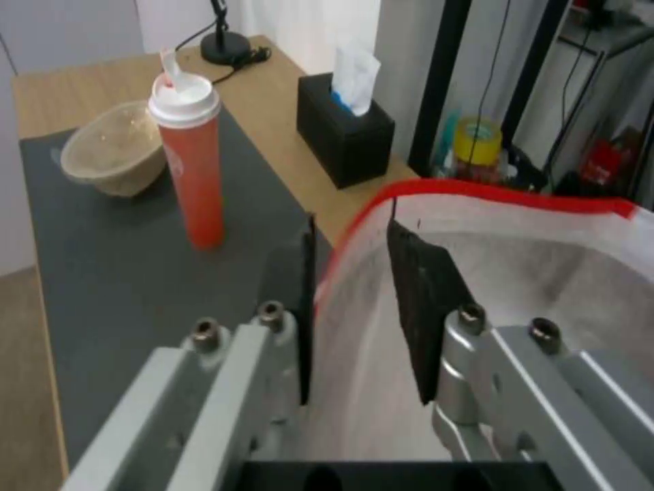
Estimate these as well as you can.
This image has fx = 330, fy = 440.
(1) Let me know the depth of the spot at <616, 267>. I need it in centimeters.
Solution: 17.0 centimeters
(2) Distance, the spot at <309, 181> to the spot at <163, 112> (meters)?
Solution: 0.317 meters
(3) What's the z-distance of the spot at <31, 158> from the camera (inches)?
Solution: 24.0 inches
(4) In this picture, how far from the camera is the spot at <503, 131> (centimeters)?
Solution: 120.3 centimeters
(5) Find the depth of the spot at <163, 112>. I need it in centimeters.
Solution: 40.8 centimeters
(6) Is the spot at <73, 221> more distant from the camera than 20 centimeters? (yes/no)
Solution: yes
